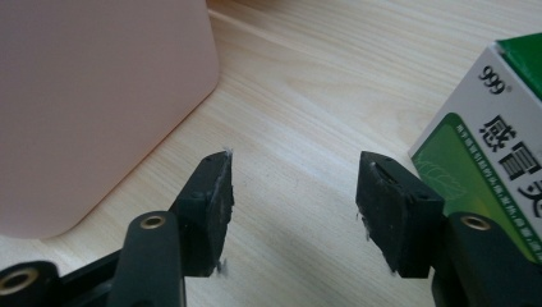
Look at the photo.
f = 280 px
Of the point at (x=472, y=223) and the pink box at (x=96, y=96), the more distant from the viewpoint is the pink box at (x=96, y=96).
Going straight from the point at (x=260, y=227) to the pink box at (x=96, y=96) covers 0.10 m.
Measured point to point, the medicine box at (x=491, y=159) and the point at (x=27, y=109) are 0.17 m apart.
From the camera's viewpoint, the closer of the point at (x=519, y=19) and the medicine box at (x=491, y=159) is the medicine box at (x=491, y=159).
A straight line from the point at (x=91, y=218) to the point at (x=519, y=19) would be 0.33 m long.
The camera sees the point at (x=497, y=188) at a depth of 0.10 m.
